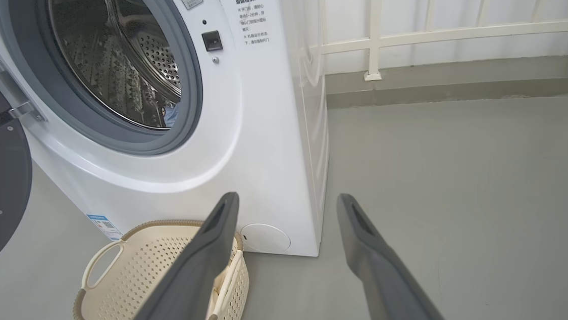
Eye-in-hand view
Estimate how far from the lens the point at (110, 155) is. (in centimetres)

48.0 centimetres

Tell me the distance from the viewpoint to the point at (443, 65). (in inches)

41.9 inches

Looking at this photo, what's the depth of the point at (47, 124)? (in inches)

18.1 inches

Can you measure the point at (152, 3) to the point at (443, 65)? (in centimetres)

117.5 centimetres

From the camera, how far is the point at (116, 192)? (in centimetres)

52.0 centimetres

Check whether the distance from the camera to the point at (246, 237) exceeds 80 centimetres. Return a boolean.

false

